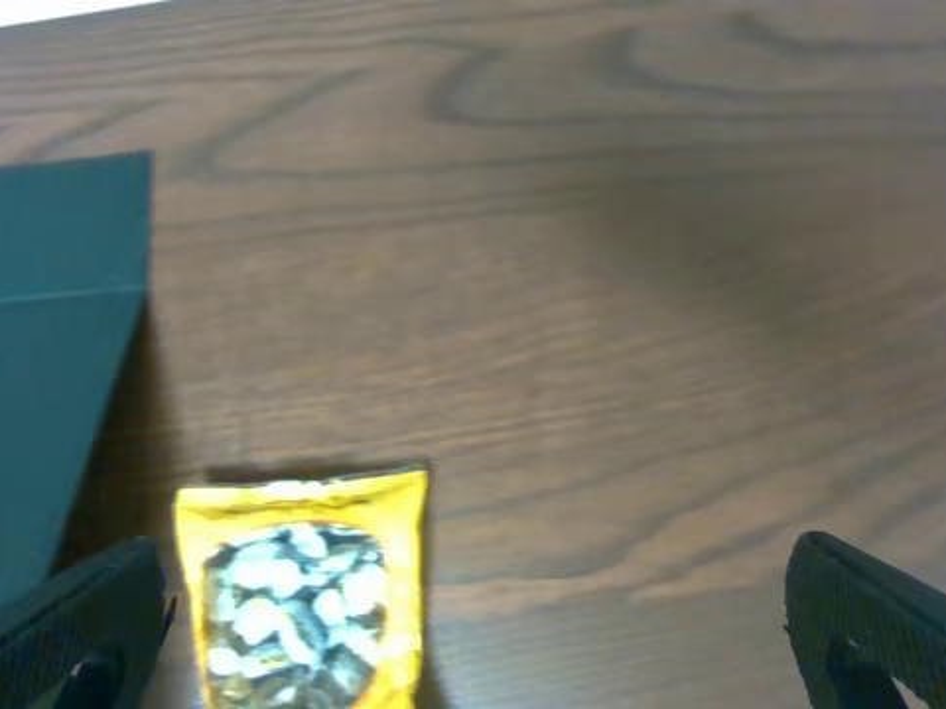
1. In the direction the gripper is pointing, how far off is the small yellow packet, in cm?
13.9cm or so.
2. left/right distance from the fingertips to the small yellow packet
(Unit: cm)
Looks like 7.2cm to the left.
